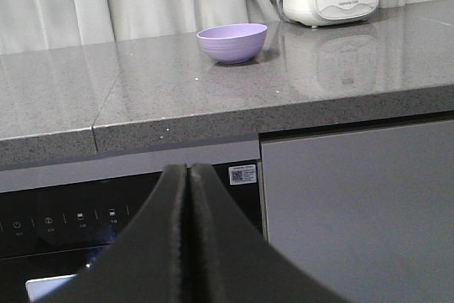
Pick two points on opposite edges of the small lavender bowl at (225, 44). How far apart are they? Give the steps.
Physical span: about 11.5 cm
Opposite edges: (200, 46), (263, 41)
Span in pixels = sqrt((263 - 200)^2 + (46 - 41)^2) = 63 px
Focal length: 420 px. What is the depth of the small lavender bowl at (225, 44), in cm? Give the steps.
Distance = focal length * physical span / span in pixels = 420 * 11.5 / 63 = 76.7 cm
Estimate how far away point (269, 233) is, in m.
0.655
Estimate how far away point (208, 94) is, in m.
0.649
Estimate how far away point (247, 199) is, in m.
0.636
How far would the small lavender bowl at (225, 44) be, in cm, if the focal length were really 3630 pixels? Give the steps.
Distance = focal length * physical span / span in pixels = 3630 * 11.5 / 63 = 662.6 cm
